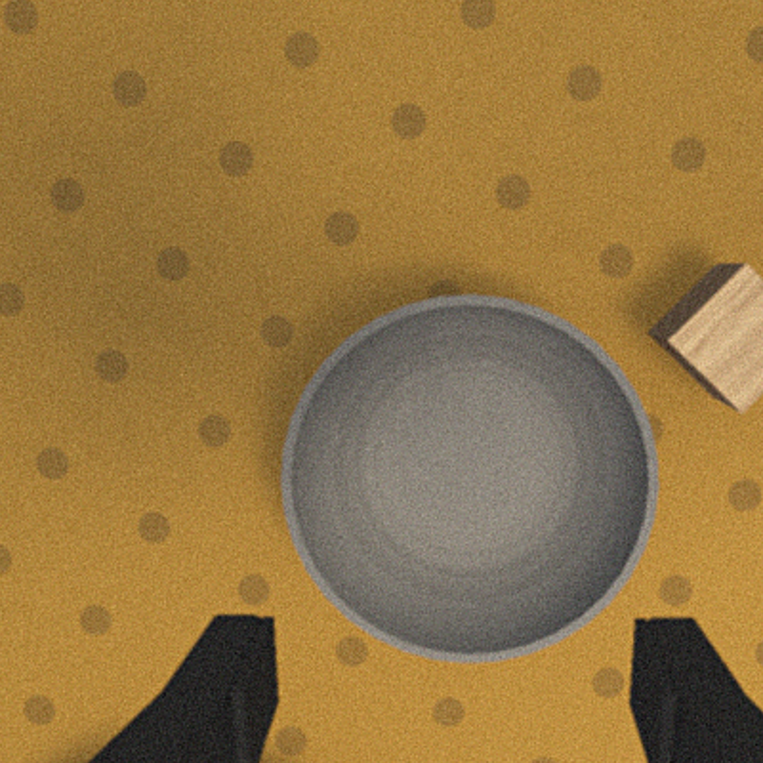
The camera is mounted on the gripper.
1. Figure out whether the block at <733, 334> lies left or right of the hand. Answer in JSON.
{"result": "right"}
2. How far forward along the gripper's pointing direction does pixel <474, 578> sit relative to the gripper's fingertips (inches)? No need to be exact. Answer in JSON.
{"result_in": 5}
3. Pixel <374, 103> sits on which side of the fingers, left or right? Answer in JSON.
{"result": "left"}
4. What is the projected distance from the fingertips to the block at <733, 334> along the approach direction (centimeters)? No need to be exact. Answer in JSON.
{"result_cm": 12}
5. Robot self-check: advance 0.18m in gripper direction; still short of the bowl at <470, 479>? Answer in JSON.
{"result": false}
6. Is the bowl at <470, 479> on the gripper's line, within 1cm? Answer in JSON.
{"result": false}
